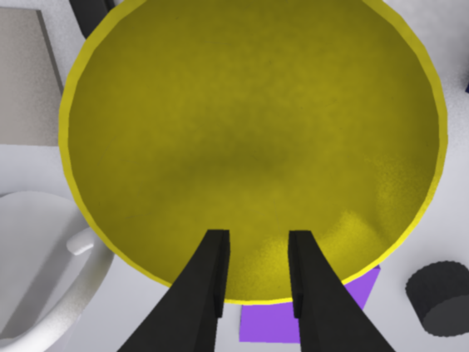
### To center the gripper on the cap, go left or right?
Right.

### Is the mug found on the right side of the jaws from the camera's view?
Nope.

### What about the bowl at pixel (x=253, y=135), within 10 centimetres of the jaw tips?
Yep.

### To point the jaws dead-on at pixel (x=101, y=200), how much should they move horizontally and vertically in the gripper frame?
6.5 centimetres to the left, 1.4 centimetres up.

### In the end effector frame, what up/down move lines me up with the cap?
7.8 centimetres down.

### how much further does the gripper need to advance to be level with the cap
About 3.7 centimetres.

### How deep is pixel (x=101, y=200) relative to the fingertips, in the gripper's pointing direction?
About 1.1 centimetres.

